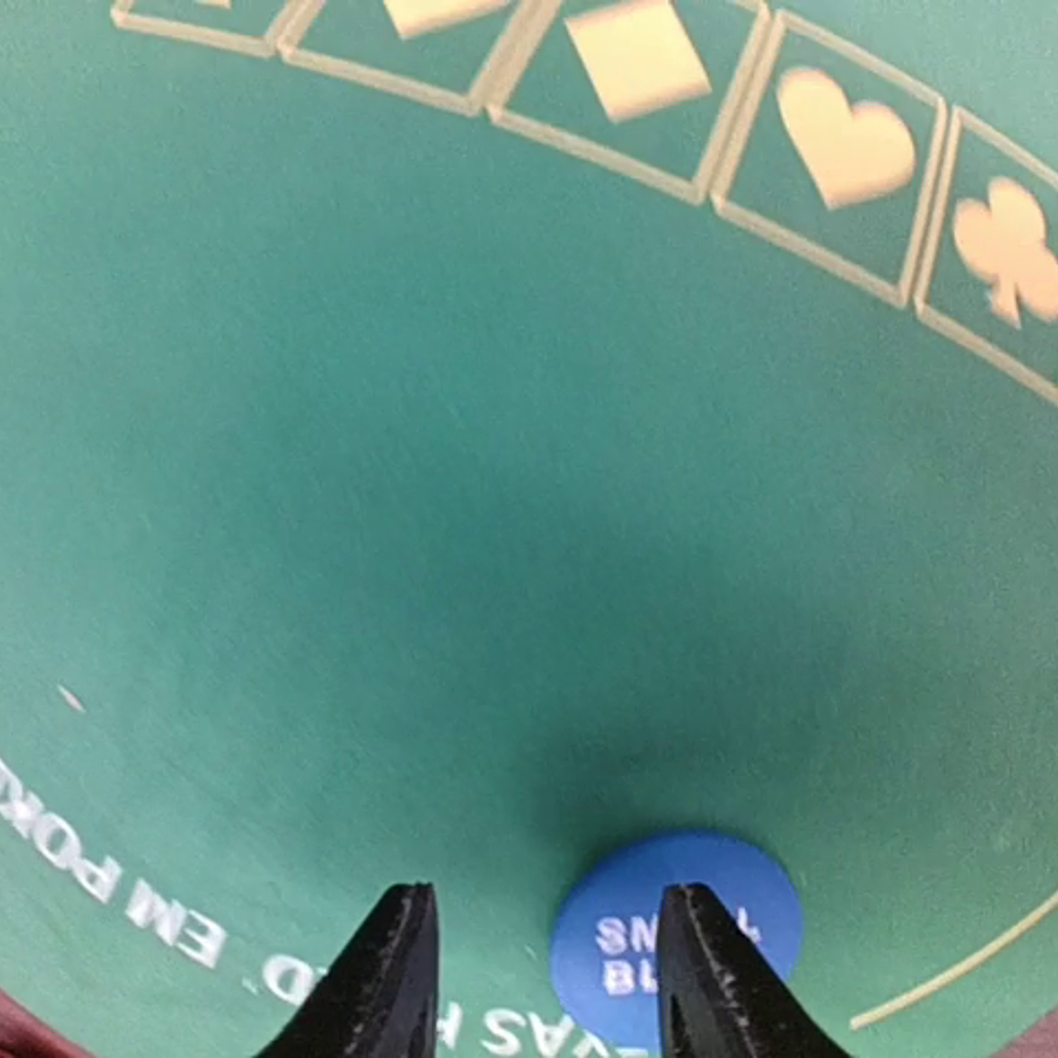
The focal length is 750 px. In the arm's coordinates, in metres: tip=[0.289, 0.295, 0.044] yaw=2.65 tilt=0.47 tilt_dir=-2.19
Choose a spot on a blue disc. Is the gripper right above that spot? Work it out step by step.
Blue disc: pixel (605, 931)
Spot straight below the gripper: (536, 844)
Offset right in the image ~ 0.012 m
Offset up in the image ~ -0.018 m
Image right, in the arm's axes = (cos(yaw), sin(yaw)) = (cos(2.65), sin(2.65)) = (-0.882, 0.472)
Image up, in the arm's axes = (-sin(yaw), cos(yaw)) = (-0.472, -0.882)
Move = offset right * image right + offset up * image up = 0.012 * (-0.882, 0.472) + (-0.018) * (-0.472, -0.882) = (-0.002, 0.022) m
New position = tip + move = (0.289, 0.295) + (-0.002, 0.022) = (0.287, 0.317) m
Length of the move = sqrt((-0.002)**2 + 0.022**2) = 0.022 m
Lined up (within 0.02 m)? 0.022 >= 0.02, so no
